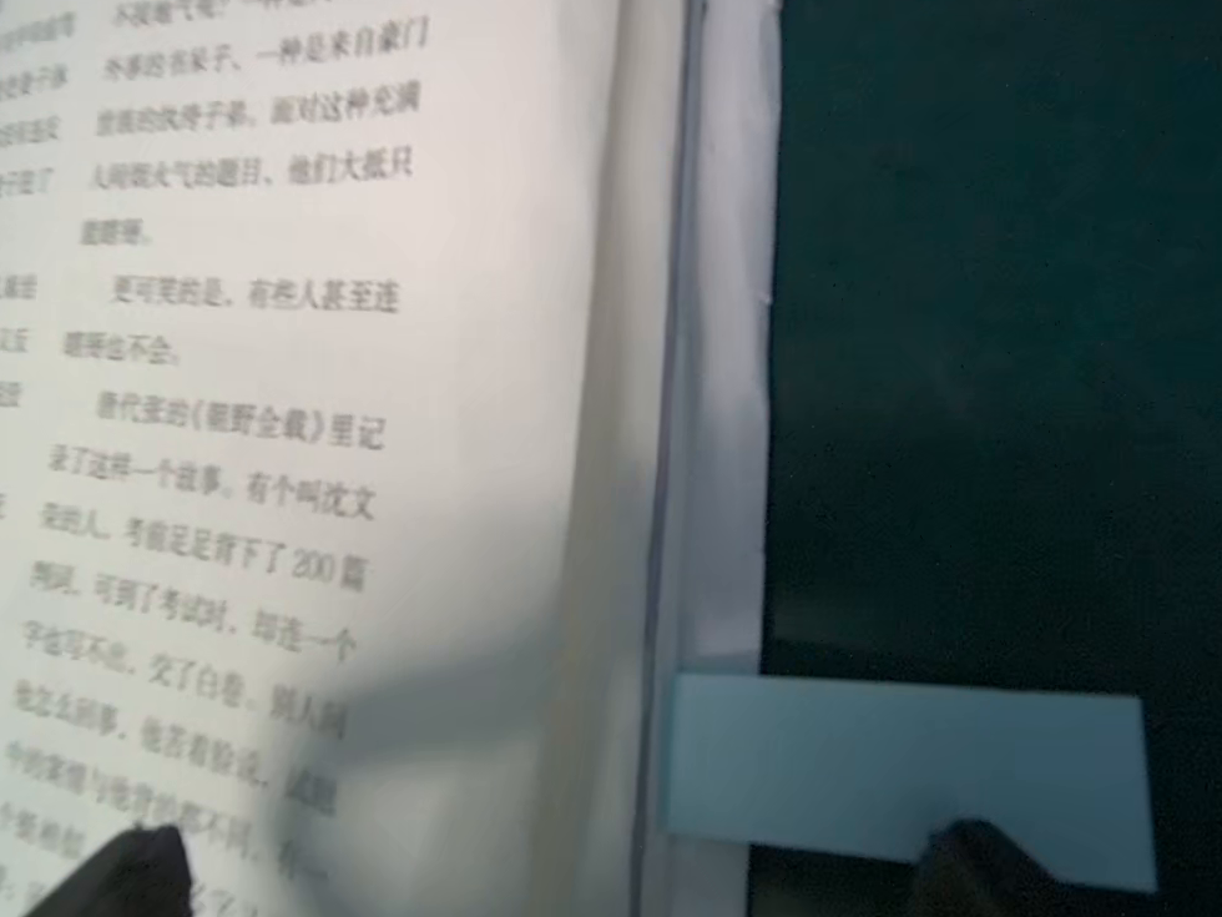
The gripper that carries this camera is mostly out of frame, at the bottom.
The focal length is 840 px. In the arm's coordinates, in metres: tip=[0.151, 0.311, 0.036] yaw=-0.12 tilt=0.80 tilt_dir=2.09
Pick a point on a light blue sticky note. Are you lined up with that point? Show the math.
Light blue sticky note: pixel (814, 765)
Spot straight below the gripper: (630, 841)
Error right in the image: about 0.025 m
Error up in the image: about 0.012 m
Image right, in the arm's axes = (cos(yaw), sin(yaw)) = (cos(-0.12), sin(-0.12)) = (0.993, -0.120)
Image up, in the arm's axes = (-sin(yaw), cos(yaw)) = (0.120, 0.993)
Move = error right * image right + error up * image up = 0.025 * (0.993, -0.120) + 0.012 * (0.120, 0.993) = (0.026, 0.009) m
Goal = tip + move = (0.151, 0.311) + (0.026, 0.009) = (0.177, 0.320) m
Length of the move = sqrt(0.026^2 + 0.009^2) = 0.028 m
Lined up (within 0.02 m)? 0.028 >= 0.02, so no
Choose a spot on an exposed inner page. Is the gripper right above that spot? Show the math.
Exposed inner page: pixel (232, 619)
Spot straight below the gripper: (630, 841)
Error right in the image: about -0.049 m
Error up in the image: about 0.027 m
Image right, in the arm's axes = (cos(yaw), sin(yaw)) = (cos(-0.12), sin(-0.12)) = (0.993, -0.120)
Image up, in the arm's axes = (-sin(yaw), cos(yaw)) = (0.120, 0.993)
Move = error right * image right + error up * image up = -0.049 * (0.993, -0.120) + 0.027 * (0.120, 0.993) = (-0.045, 0.033) m
Goal = tip + move = (0.151, 0.311) + (-0.045, 0.033) = (0.106, 0.344) m
Length of the move = sqrt((-0.045)^2 + 0.033^2) = 0.056 m
Lined up (within 0.02 m)? 0.056 >= 0.02, so no
